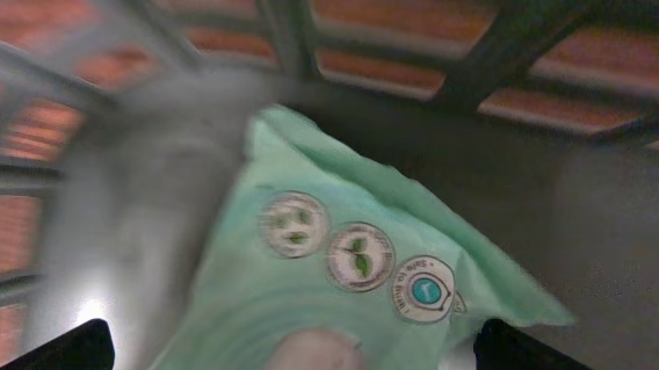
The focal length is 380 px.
Need the left-right offset of the teal pack wrt the fingertips. Use inches. Digits only. Count right as positive. Answer: 0.5
